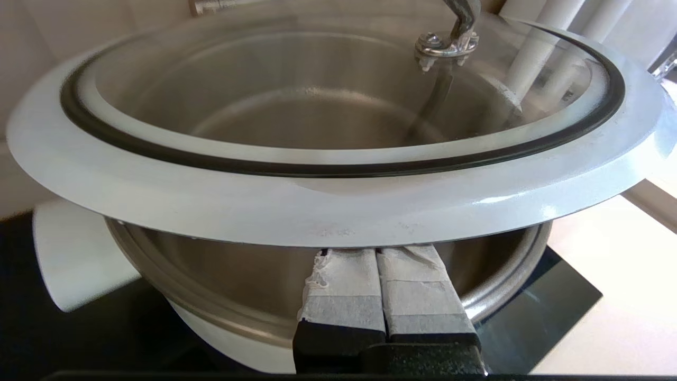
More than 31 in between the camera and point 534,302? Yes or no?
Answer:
no
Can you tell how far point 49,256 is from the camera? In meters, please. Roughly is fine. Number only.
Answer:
0.20
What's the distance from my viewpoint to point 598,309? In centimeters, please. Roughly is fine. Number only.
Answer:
33
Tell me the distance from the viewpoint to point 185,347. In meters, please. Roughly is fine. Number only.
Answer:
0.26
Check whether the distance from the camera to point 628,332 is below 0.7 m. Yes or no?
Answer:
yes
